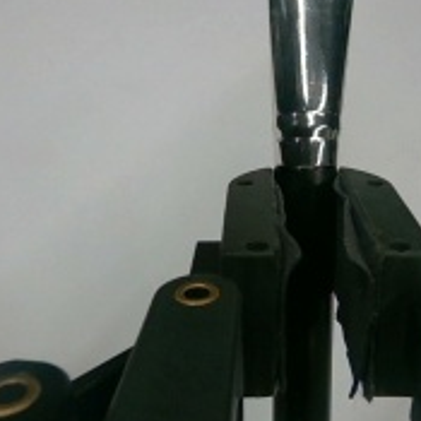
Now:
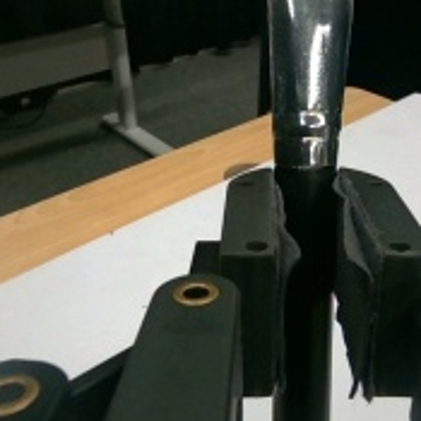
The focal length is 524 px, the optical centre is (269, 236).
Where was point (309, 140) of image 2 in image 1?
moved
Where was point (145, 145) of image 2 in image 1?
out of view
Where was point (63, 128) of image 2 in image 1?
out of view
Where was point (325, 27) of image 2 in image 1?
moved
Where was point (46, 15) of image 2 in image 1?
out of view
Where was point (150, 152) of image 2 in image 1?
out of view
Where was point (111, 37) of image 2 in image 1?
out of view
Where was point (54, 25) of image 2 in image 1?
out of view
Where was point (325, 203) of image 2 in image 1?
on the gripper
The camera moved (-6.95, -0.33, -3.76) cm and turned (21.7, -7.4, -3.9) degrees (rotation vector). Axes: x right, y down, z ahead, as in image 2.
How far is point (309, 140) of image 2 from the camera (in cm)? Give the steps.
Match in image 1: it moved, so can't triangulate
Depth ≈ 9.1 cm
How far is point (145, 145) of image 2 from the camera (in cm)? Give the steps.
Match in image 1: out of view, so can't triangulate
Depth ≈ 174.9 cm
